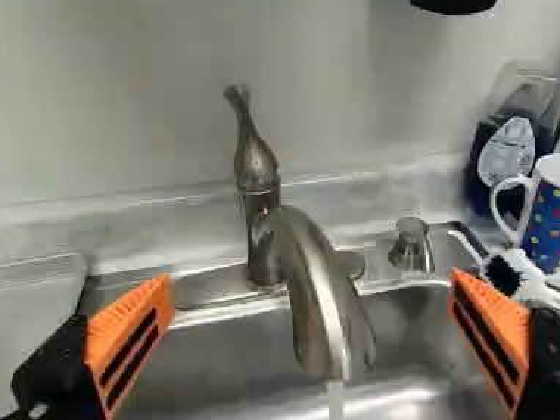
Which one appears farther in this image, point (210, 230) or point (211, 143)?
point (210, 230)

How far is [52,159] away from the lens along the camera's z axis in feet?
1.456

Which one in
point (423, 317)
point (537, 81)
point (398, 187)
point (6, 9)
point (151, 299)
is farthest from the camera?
point (398, 187)

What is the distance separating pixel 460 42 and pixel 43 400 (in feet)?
1.646

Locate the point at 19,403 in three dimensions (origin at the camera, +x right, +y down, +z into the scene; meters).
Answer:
(-0.075, 0.056, 0.108)

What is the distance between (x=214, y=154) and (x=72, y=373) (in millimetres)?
374

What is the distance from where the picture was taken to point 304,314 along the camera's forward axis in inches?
8.66

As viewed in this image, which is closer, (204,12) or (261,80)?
(204,12)

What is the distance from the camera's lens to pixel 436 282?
461mm

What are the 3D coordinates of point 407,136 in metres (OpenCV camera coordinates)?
(0.185, -0.107, 0.497)

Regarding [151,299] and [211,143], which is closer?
[151,299]

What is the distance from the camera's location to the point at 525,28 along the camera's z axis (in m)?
0.413

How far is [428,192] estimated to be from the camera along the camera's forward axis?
0.535m

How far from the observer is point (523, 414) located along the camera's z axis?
11.5cm

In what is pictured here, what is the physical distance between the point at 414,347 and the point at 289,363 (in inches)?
7.25

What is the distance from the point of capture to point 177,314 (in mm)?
452

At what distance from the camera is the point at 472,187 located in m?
0.511

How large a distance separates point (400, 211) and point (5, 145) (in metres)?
0.526

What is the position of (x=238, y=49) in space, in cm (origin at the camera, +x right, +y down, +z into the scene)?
(-4.7, -18.1, 39.4)

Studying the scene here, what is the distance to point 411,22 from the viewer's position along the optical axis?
39.7 centimetres

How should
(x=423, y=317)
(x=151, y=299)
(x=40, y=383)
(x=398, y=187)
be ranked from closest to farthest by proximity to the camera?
(x=40, y=383) < (x=151, y=299) < (x=423, y=317) < (x=398, y=187)

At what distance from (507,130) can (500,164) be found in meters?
0.049

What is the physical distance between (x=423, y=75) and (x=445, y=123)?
3.46 inches
